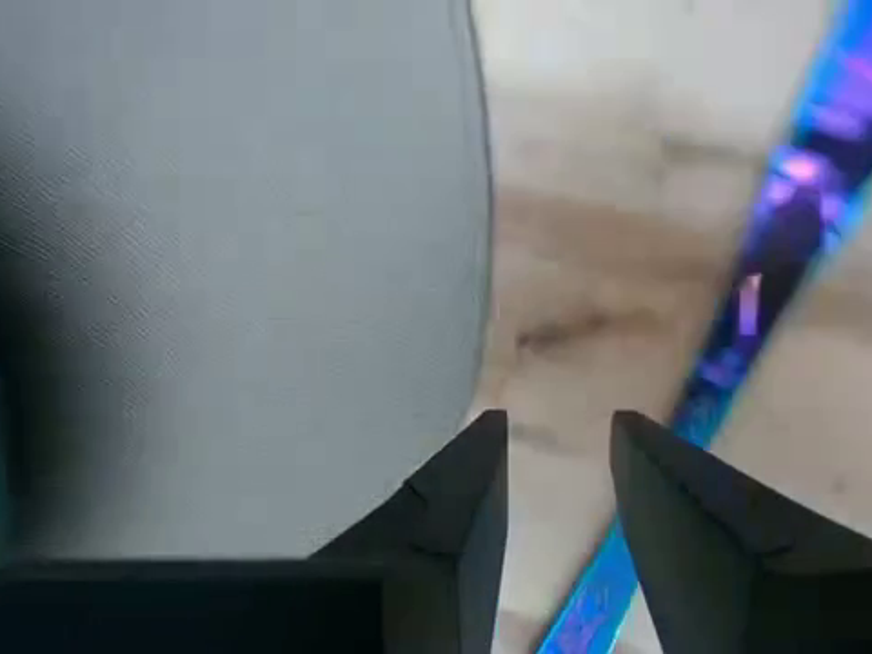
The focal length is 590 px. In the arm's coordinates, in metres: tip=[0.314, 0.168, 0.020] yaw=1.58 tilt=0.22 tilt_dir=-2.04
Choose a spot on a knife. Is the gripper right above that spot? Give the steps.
Knife: at (789, 238)
Where the gripper would land: (571, 385)
Error right in the picture: about 0.043 m
Error up in the picture: about 0.034 m
Picture right, in the arm's axes = (cos(yaw), sin(yaw)) = (cos(1.58), sin(1.58)) = (-0.009, 1.000)
Picture up, in the arm's axes = (-sin(yaw), cos(yaw)) = (-1.000, -0.009)
Move = error right * picture right + error up * picture up = 0.043 * (-0.009, 1.000) + 0.034 * (-1.000, -0.009) = (-0.034, 0.043) m
New position = tip + move = (0.314, 0.168) + (-0.034, 0.043) = (0.280, 0.211) m
Length of the move = sqrt((-0.034)^2 + 0.043^2) = 0.055 m
Lined up (within 0.02 m)? 0.055 >= 0.02, so no
